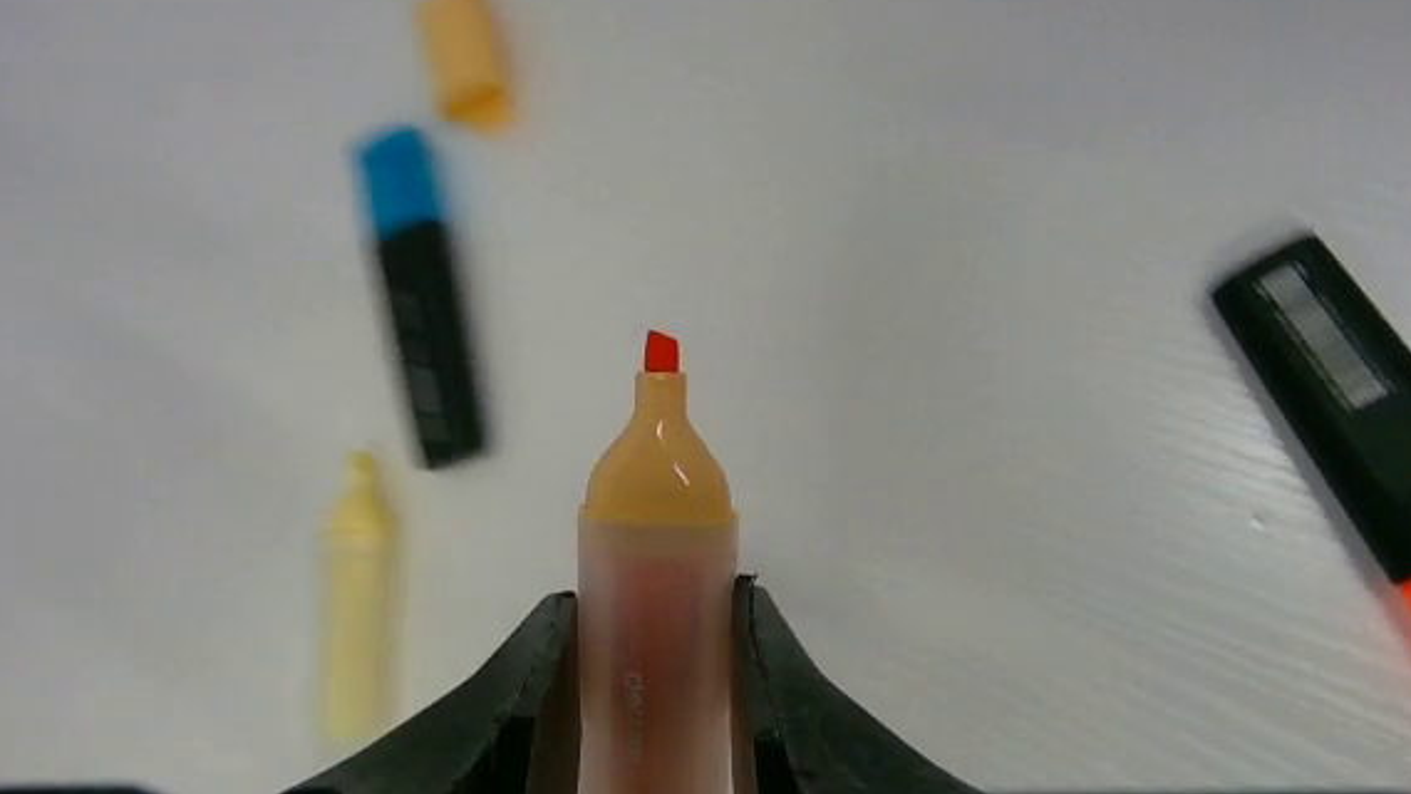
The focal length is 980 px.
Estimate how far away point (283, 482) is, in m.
0.32
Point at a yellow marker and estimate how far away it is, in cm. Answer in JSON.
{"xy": [360, 529], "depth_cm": 29.6}
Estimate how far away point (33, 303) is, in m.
0.38
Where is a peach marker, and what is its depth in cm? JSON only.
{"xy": [658, 522], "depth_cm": 13.8}
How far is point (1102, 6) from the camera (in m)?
0.24
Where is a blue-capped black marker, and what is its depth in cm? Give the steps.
Pixel: (395, 157)
Opposite edges: (389, 129), (453, 460)
Size in pixels = sqrt((453 - 389)**2 + (460 - 129)**2) = 337 px
Actual size ~ 10.6 cm
Depth = focal length * actual size / size in pixels = 980 * 10.6 / 337 = 30.8 cm
